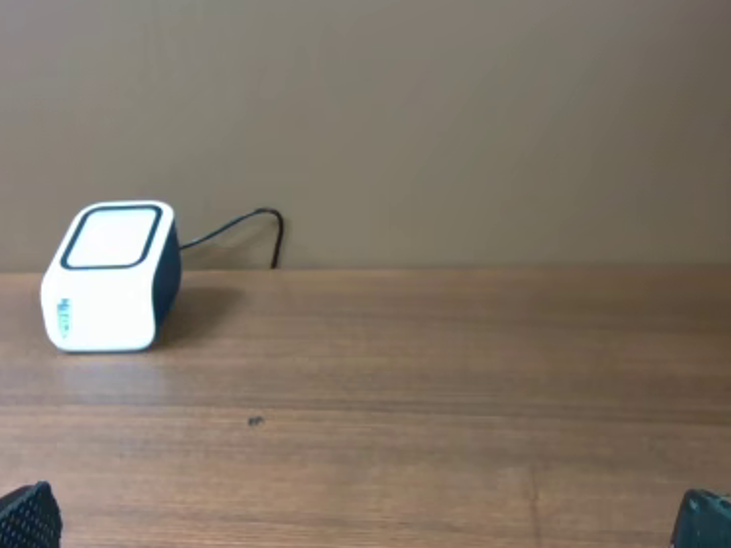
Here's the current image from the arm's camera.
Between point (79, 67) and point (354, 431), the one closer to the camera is point (354, 431).
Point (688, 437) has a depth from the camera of 15.2 inches.
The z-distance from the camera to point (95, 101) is 23.3 inches.
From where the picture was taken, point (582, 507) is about 13.3 inches away.
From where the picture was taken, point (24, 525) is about 3.3 inches away.
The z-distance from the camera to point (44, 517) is 3.6 inches.
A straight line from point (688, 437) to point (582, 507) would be 3.8 inches long.
